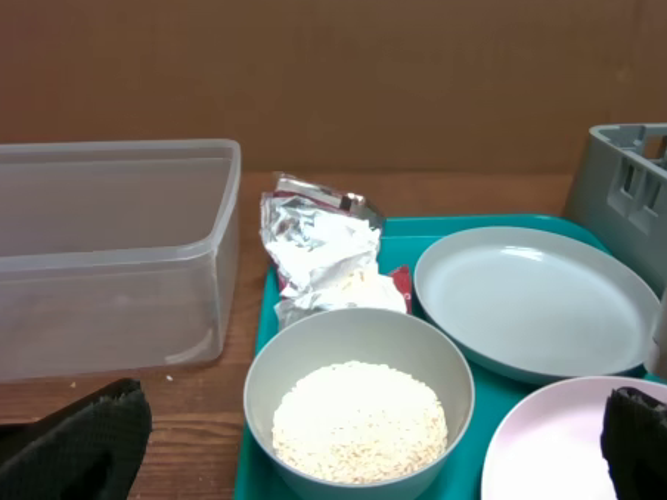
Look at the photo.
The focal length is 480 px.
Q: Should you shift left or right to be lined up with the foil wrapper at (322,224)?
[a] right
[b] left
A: [b] left
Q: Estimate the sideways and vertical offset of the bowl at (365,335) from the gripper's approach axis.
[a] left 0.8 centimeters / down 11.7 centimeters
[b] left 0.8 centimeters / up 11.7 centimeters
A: [a] left 0.8 centimeters / down 11.7 centimeters
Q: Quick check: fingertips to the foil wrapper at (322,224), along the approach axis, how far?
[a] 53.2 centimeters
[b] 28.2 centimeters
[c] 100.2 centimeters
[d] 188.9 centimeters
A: [b] 28.2 centimeters
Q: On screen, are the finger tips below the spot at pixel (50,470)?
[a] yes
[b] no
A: [b] no
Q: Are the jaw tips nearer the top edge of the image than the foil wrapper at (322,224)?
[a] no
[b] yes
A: [a] no
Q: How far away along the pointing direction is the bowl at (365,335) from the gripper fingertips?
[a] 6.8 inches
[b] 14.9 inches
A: [a] 6.8 inches
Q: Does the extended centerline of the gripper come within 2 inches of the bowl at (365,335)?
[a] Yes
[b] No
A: [b] No
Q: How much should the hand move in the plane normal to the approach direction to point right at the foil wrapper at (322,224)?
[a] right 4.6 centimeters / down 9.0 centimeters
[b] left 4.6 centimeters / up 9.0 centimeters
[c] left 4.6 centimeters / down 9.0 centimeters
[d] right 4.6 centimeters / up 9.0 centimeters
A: [c] left 4.6 centimeters / down 9.0 centimeters
